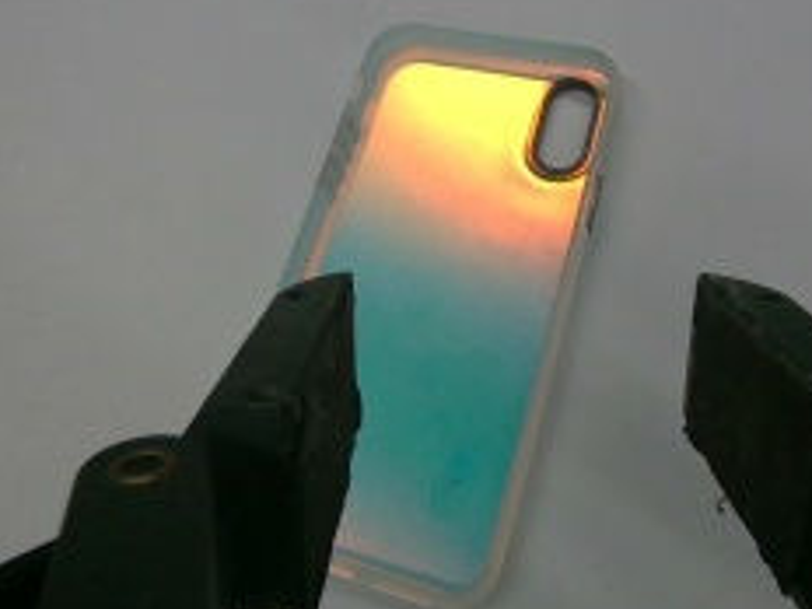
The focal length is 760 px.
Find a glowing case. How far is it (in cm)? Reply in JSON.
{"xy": [449, 215], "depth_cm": 20.6}
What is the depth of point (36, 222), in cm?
22.4
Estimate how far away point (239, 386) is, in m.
0.075
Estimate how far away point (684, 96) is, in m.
0.208
